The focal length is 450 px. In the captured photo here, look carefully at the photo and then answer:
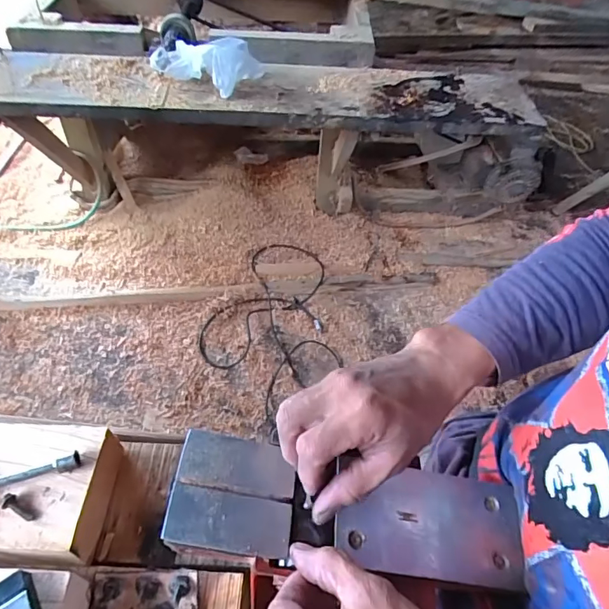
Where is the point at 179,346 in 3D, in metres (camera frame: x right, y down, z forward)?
(-0.421, 0.142, 1.519)

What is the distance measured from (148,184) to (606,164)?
2.193 meters

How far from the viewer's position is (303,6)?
4.940 ft

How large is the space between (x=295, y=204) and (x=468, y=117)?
77.6 centimetres

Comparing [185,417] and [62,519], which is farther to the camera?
[185,417]

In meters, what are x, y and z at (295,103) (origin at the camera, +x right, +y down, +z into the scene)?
(-0.024, -0.522, 1.168)

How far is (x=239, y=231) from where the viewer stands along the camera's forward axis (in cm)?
175.8

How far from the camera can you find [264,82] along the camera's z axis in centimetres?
122.3

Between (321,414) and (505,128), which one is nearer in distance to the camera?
(321,414)

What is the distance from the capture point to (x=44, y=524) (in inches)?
13.11

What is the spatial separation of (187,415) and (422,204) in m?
1.254

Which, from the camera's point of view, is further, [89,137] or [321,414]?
[89,137]

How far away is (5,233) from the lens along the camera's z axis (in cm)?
178.3

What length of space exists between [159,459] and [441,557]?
0.250 meters

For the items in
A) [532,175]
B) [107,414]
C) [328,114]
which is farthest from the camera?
[532,175]

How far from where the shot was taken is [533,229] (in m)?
1.943

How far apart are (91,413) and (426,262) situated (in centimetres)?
129.8

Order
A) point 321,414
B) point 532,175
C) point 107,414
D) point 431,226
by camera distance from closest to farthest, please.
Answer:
point 321,414 → point 107,414 → point 532,175 → point 431,226

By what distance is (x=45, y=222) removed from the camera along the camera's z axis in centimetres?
181.7

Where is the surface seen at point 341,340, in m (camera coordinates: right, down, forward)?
(0.127, 0.123, 1.561)

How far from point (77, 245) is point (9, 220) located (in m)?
0.361

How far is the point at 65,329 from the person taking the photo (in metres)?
1.536

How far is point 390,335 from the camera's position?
1.601 meters
